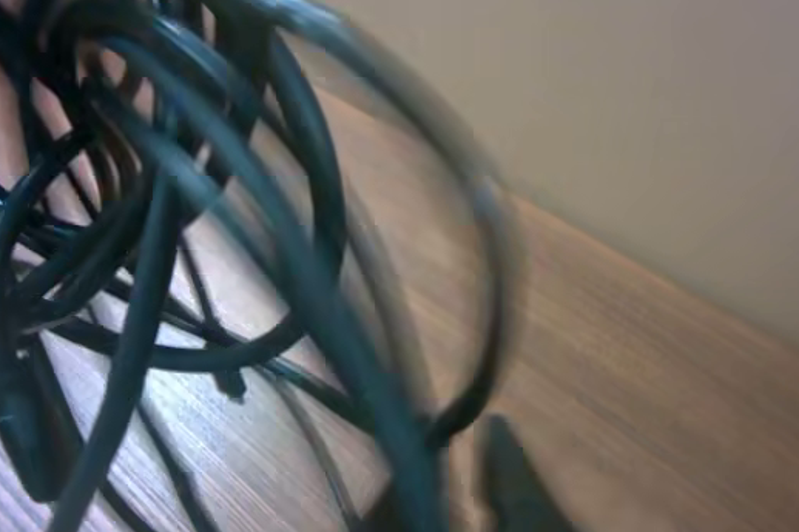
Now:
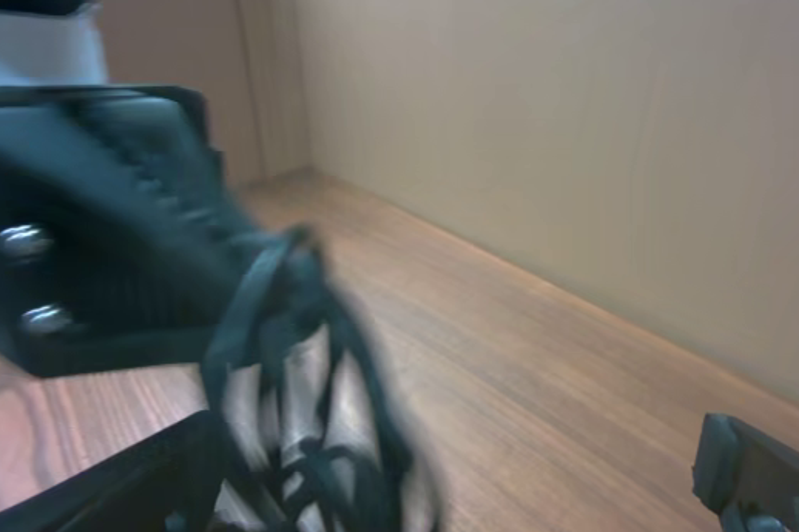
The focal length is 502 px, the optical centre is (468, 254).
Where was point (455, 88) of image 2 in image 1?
out of view
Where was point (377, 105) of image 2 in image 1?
out of view
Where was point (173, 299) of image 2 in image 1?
moved
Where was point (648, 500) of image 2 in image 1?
[513, 365]
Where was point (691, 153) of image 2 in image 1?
[587, 2]
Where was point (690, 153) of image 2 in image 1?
[586, 2]
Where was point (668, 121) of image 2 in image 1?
out of view
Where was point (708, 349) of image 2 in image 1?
[585, 220]
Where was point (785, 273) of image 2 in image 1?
[665, 143]
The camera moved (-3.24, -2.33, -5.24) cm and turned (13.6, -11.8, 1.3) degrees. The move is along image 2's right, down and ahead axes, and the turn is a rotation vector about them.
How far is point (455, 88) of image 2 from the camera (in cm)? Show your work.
Same point in image 1: out of view, so can't triangulate
Depth: about 78.5 cm
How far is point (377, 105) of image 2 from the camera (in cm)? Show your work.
Same point in image 1: out of view, so can't triangulate
Depth: about 92.4 cm
